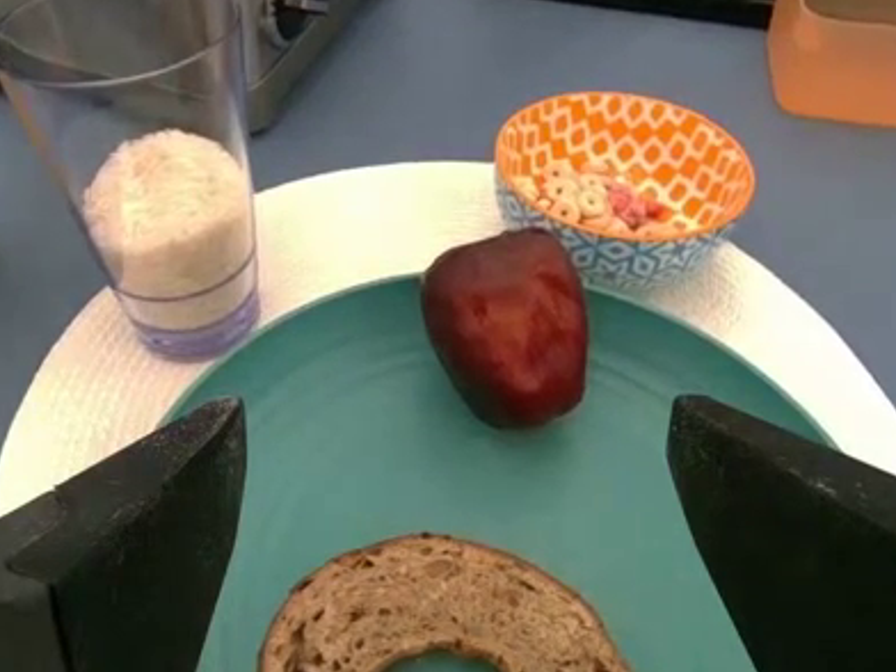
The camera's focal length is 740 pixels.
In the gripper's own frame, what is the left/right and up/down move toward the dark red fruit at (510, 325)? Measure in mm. 34 millimetres to the right / 40 millimetres down
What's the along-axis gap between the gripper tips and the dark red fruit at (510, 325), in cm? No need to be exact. Approx. 15 centimetres
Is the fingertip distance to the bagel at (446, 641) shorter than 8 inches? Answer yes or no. Yes
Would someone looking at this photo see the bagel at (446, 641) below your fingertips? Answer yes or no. Yes
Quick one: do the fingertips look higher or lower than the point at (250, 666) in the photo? Higher
